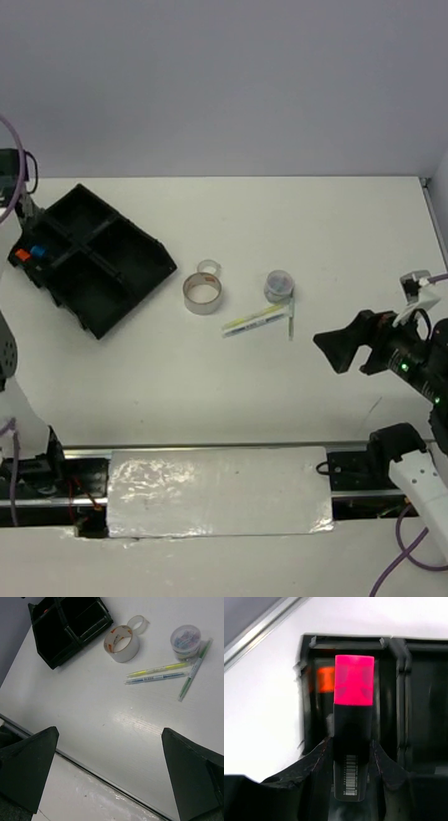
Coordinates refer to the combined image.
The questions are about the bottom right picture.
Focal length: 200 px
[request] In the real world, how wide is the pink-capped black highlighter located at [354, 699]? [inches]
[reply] About 1.0 in.
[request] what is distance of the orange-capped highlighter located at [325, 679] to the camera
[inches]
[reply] About 10.8 in.
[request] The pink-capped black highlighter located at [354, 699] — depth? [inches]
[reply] About 4.9 in.
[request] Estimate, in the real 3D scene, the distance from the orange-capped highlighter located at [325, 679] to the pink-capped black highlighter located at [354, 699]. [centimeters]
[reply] About 16.4 cm.
